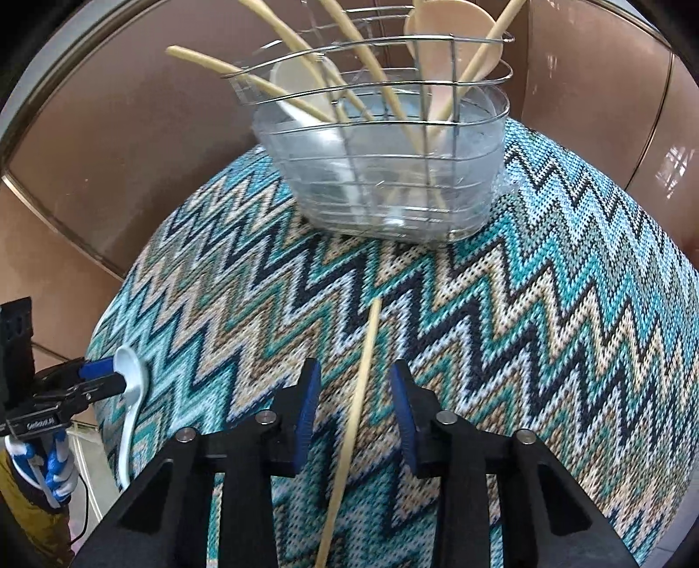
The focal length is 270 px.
| depth difference (the spot at (358, 149) farther than the spot at (202, 458)) | 0.051 m |
| the spot at (239, 343) z distance from camera | 0.168 m |
| camera-to-spot at (331, 484) distance | 0.119 m |
